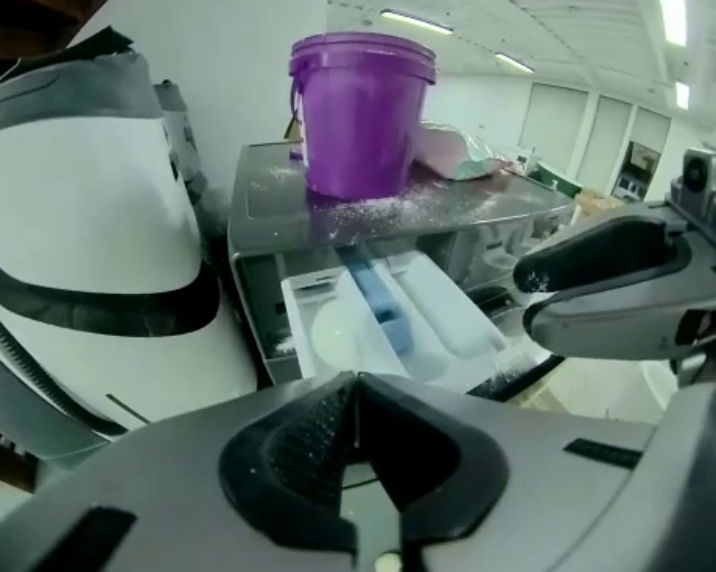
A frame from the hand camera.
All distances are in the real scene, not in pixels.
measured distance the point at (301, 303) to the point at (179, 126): 1.052 meters
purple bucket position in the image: (357, 112)
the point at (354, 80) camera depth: 0.161 meters
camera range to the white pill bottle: no white pill bottle in this image
